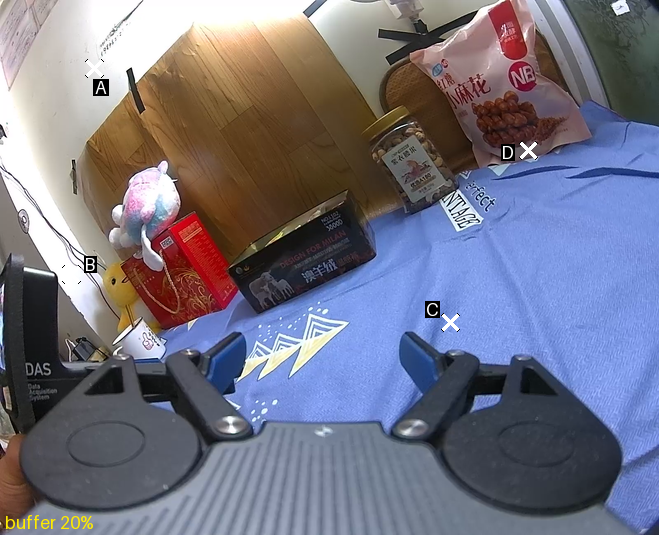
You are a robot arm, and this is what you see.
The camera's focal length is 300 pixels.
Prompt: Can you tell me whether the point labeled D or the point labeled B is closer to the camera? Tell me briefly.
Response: Should be the point labeled D.

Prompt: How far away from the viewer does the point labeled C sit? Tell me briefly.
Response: 211 mm from the camera.

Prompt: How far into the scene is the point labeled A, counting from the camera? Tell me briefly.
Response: 492 mm.

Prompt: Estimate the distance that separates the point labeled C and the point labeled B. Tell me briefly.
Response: approx 969 mm

